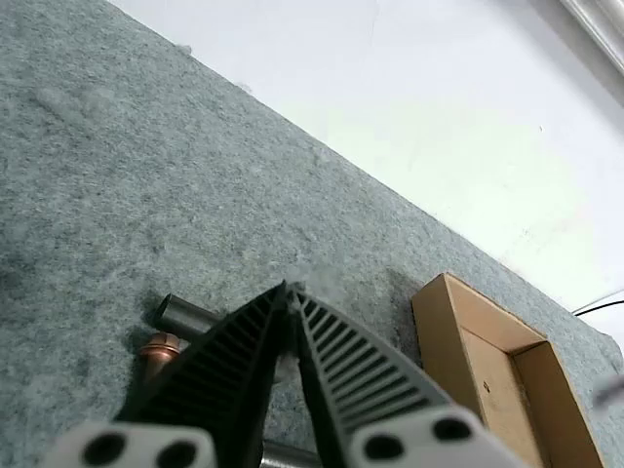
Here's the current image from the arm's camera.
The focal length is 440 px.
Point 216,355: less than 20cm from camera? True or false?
true
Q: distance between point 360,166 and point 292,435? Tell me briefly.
A string stretched from point 360,166 to point 292,435 would measure 33.5cm.
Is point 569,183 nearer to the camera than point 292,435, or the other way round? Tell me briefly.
Between point 292,435 and point 569,183, the one more in the foreground is point 292,435.
